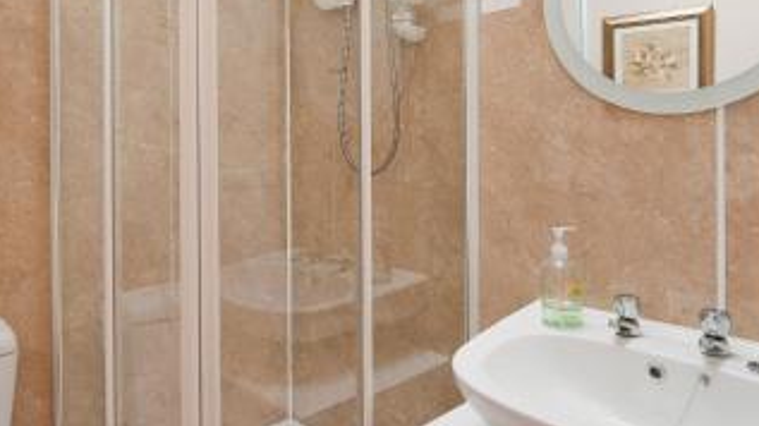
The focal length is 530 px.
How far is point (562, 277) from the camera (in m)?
1.054
